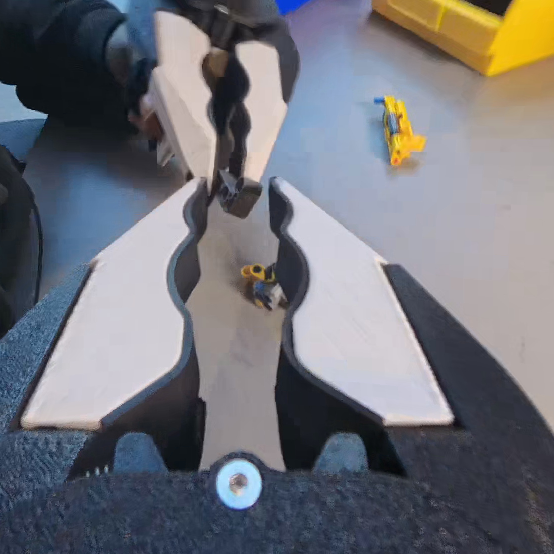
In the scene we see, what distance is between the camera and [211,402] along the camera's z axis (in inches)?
8.15

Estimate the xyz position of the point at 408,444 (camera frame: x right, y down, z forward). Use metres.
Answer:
(0.019, 0.023, 0.066)

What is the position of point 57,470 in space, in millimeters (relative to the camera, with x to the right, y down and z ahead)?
(-31, 26, 58)

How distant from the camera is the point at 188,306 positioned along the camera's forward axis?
23.6cm

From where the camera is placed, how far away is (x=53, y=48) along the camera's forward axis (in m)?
0.30

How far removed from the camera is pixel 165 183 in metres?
0.29

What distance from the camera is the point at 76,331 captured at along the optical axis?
76 mm

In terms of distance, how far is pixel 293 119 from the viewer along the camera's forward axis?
1.108 ft

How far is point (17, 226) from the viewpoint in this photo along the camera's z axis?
23.8cm

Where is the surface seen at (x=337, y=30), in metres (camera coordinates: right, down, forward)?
(0.067, -0.283, 0.429)

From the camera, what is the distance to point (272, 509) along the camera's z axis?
0.178 ft

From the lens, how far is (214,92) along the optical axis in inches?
8.20
